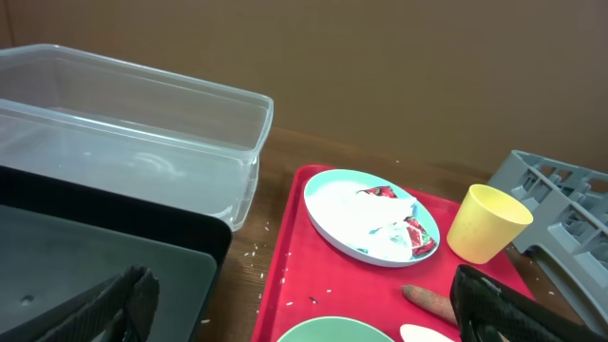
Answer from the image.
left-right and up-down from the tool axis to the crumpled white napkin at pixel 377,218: 9.6 cm right / 16.2 cm down
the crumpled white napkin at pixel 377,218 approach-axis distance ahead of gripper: 26.9 cm
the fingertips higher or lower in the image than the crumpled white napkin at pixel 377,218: lower
